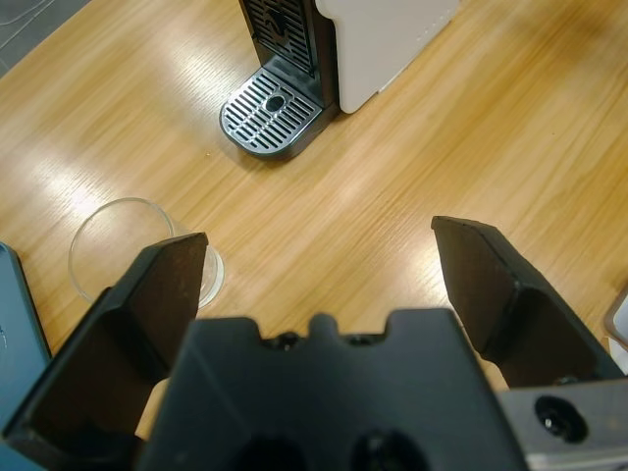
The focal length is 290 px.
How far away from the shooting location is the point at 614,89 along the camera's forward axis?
10.61 inches

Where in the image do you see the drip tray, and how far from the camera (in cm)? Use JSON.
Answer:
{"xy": [275, 114], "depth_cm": 27.0}

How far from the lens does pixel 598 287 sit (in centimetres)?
22.6

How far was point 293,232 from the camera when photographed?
264mm

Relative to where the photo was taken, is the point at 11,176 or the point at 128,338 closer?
the point at 128,338

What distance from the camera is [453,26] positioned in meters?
0.308

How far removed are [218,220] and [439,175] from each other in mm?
208

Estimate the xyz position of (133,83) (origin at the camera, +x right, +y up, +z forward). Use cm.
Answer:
(-21.5, 19.7, 33.3)

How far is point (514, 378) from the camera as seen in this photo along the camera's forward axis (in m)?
0.081

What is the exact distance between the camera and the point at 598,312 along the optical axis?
221mm

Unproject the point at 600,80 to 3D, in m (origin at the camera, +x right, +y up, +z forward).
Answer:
(0.274, 0.170, 0.274)

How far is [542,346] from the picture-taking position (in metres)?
0.071

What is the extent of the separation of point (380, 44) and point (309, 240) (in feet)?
0.570

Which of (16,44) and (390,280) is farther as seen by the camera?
(16,44)

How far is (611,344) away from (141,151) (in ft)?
1.475

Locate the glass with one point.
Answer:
(136, 249)

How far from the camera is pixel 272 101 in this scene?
0.896ft

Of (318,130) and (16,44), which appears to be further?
(16,44)

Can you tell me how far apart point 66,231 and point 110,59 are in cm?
22.3
